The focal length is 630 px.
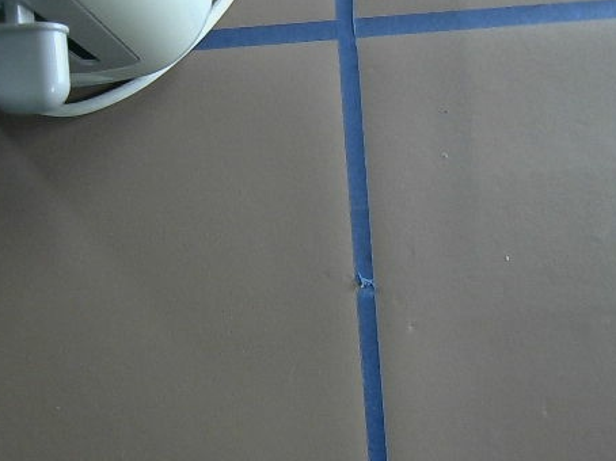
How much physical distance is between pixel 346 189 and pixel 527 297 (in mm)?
112

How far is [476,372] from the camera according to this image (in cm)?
33.6

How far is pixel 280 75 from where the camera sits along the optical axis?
332 millimetres

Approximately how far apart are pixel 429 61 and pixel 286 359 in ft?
0.570

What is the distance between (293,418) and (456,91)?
0.634ft

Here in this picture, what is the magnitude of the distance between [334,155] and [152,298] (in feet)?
0.402

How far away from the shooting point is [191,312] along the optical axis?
1.096 ft

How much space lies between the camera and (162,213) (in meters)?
0.333

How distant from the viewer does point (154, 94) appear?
0.331 m

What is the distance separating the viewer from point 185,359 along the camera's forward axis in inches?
13.16

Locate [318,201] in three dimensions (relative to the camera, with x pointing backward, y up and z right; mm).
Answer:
(-333, 15, 5)

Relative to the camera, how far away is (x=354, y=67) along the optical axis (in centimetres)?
33.2

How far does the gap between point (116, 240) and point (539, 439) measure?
251mm

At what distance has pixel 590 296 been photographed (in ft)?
1.100

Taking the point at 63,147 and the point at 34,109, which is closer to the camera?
the point at 34,109

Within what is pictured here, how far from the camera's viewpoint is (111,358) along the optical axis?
13.15 inches

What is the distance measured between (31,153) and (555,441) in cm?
31.8

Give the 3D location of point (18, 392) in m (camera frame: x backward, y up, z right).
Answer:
(-0.334, -0.087, -0.155)

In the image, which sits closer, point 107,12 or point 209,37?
point 107,12

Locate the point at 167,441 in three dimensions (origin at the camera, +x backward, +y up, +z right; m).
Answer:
(-0.335, -0.114, -0.076)
